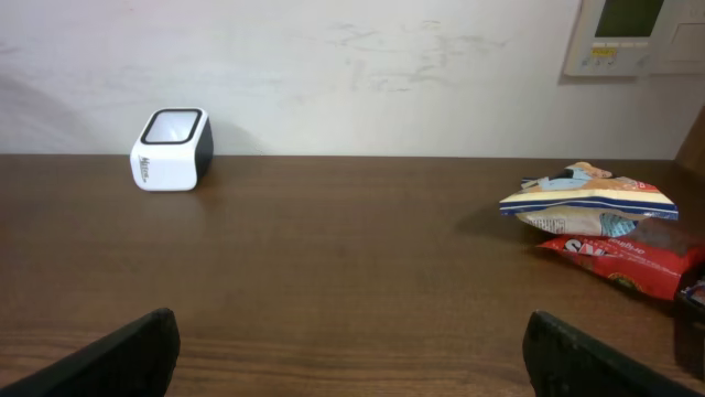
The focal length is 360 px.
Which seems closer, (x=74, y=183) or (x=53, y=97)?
(x=74, y=183)

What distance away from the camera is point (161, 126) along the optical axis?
530 mm

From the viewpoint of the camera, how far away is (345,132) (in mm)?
610

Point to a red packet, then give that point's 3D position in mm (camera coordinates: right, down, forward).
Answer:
(617, 261), at (249, 60, 329)

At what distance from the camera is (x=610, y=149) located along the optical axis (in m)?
0.61

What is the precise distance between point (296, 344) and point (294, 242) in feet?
0.46

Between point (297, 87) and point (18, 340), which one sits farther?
point (297, 87)

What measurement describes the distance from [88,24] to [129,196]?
276 mm

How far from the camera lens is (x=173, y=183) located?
0.51m

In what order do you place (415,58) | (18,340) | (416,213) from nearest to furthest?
(18,340) < (416,213) < (415,58)

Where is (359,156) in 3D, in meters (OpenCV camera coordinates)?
(0.018, -0.072, 0.630)

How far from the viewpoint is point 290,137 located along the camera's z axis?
2.024 feet

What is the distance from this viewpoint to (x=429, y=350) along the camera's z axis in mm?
287

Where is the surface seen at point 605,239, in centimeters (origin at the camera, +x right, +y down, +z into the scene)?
(24.2, 4.0, 33.5)

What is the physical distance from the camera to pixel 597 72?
546mm

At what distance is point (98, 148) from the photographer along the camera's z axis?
25.02 inches

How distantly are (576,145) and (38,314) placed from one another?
0.76 meters

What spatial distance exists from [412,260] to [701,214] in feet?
1.33
